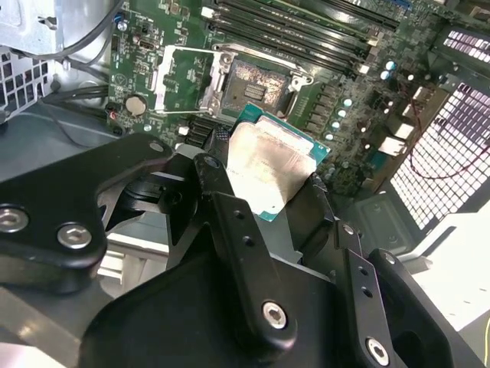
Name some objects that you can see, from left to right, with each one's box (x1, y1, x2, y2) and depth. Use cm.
black cable: [24, 0, 125, 60]; 24.3 cm
black cable: [43, 85, 109, 103]; 32.1 cm
black cable: [44, 101, 107, 123]; 33.8 cm
green motherboard: [108, 0, 480, 196]; 29.1 cm
black RAM slot: [214, 22, 353, 77]; 27.3 cm
black RAM slot: [217, 0, 368, 56]; 27.5 cm
black RAM slot: [220, 5, 361, 62]; 26.3 cm

